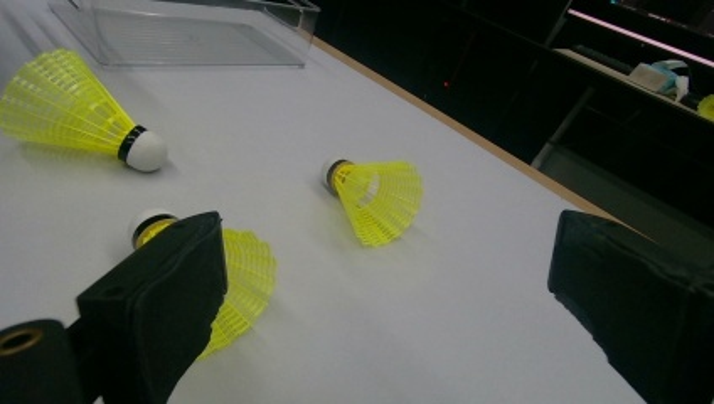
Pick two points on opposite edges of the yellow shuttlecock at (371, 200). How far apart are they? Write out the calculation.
Actual size ≈ 5.9 cm
Edges: (370, 245), (372, 164)
Size in the image = sqrt((372 - 370)^2 + (245 - 164)^2) = 81 px
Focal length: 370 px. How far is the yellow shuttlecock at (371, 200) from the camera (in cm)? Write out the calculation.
Depth = focal length * actual size / size in the image = 370 * 5.9 / 81 = 27.0 cm
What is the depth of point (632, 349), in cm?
6.9
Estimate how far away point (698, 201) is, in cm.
136.6
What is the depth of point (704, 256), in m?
1.359
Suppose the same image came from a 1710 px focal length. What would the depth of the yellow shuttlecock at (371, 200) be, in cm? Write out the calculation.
Depth = focal length * actual size / size in the image = 1710 * 5.9 / 81 = 124.6 cm
